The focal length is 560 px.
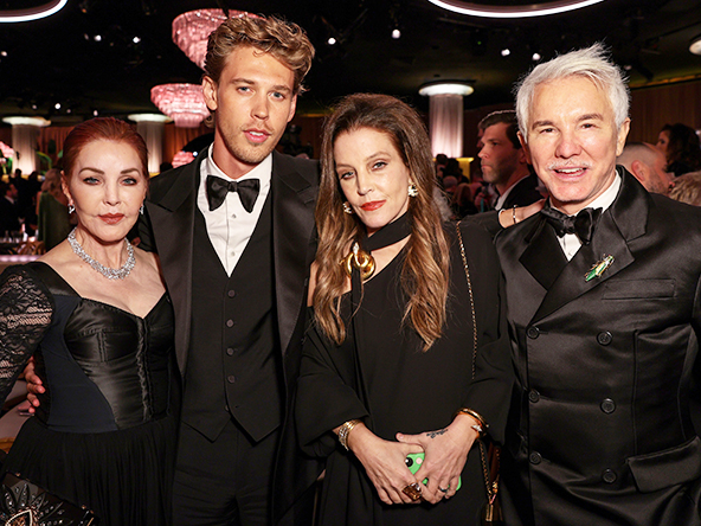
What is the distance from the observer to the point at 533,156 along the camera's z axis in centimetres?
164

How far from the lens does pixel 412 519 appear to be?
1629 mm

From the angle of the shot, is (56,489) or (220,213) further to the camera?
(220,213)

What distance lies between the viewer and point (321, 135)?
1.93 meters

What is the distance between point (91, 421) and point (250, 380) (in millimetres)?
500

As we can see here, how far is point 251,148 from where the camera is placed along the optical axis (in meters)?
1.98

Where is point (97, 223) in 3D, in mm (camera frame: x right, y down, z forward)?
(-822, -129, 1820)

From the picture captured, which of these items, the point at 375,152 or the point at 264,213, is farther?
the point at 264,213

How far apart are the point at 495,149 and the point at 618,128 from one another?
9.15 ft

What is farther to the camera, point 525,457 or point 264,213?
point 264,213

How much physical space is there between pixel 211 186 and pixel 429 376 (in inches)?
39.8

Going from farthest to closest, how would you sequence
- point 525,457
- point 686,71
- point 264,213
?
point 686,71, point 264,213, point 525,457

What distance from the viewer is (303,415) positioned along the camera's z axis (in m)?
1.69

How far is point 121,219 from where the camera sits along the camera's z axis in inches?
72.8

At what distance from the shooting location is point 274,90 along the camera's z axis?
197 centimetres

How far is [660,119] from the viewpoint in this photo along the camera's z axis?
42.0 ft

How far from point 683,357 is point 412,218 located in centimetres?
84

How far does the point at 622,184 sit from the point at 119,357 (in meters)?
1.62

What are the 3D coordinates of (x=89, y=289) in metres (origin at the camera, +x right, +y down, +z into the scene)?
(-0.83, 0.08, 1.78)

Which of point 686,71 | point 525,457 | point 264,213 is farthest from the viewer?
point 686,71

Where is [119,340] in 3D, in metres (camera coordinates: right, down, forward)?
(-0.73, 0.24, 1.77)

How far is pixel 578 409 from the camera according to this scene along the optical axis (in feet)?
5.05

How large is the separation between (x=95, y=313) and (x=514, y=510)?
55.4 inches
